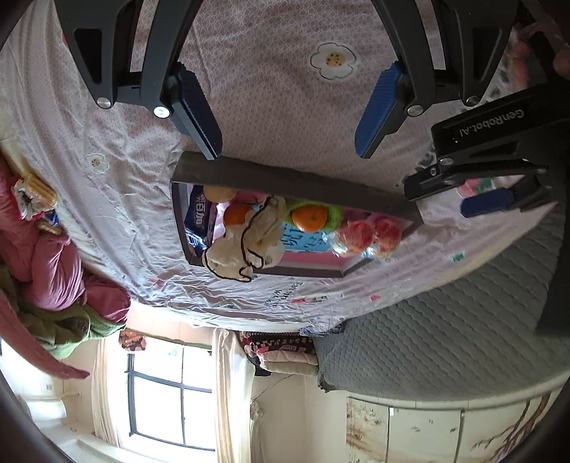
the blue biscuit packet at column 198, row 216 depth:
201 mm.
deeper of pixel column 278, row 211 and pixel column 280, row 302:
Pixel column 280, row 302.
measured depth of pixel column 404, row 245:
369 mm.
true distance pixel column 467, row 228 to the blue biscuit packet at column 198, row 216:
459 mm.
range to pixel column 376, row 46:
112 mm.
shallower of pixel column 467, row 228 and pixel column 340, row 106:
Pixel column 340, row 106.
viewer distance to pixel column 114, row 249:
366 mm.
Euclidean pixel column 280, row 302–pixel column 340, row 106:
634 mm.
